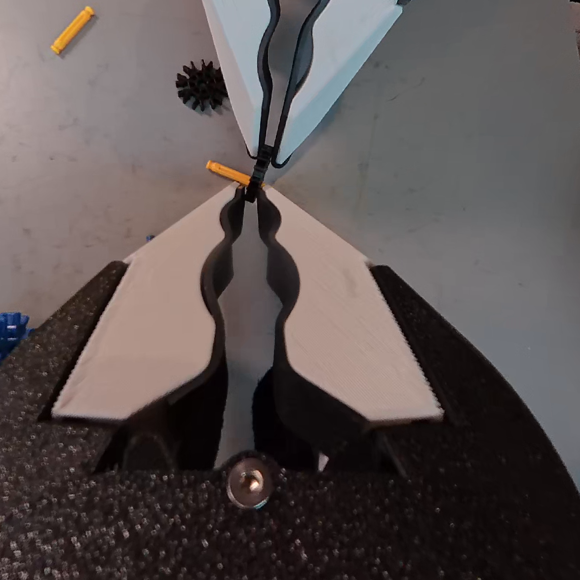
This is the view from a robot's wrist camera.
Depth to the spot at <416, 388>, please. Answer in a sentence.
The distance from the camera to the spot at <416, 388> is 2.9in.
The spot at <142, 17> or the spot at <430, 81>: which one is farther away from the camera? Answer in a sentence.
Between the spot at <142, 17> and the spot at <430, 81>, the greater distance from the camera belongs to the spot at <430, 81>.
How far away does the spot at <68, 8> sit from the point where this was shot? Answer in a sentence.
The camera is separated from the spot at <68, 8> by 5.9in.
What's the distance between the spot at <68, 8> and the spot at <404, 208>? Answer in a sentence.
The direct distance between the spot at <68, 8> and the spot at <404, 208> works out to 6.8in.
At what distance from the camera does the spot at <177, 217> appear? Answer in a sentence.
The spot at <177, 217> is at a depth of 6.1in.
How far are the spot at <142, 17> and the spot at <416, 388> from each other? Answer in a sentence.
Measured in 3D, the distance from the spot at <142, 17> to the spot at <416, 388> is 7.3in.
what is distance of the spot at <144, 95> to the camera
Answer in a sentence.
In camera coordinates, the spot at <144, 95> has a depth of 6.1in.
Give the depth of the spot at <404, 208> relative to the camera. Answer in a sentence.
The camera is separated from the spot at <404, 208> by 6.9in.
